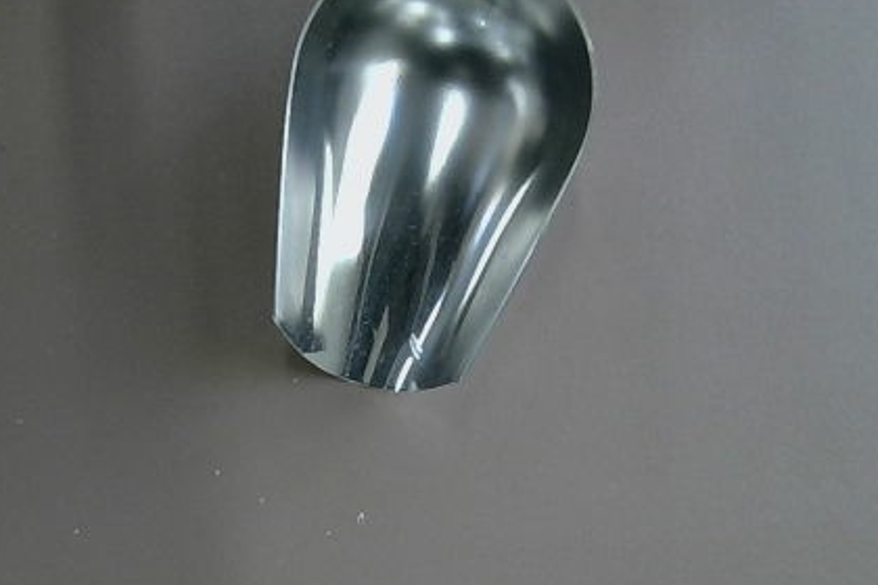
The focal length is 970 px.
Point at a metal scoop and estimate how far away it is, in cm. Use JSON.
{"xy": [442, 74], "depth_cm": 32.1}
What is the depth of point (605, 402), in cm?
35.0
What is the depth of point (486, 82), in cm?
32.0
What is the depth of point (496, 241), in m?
0.323
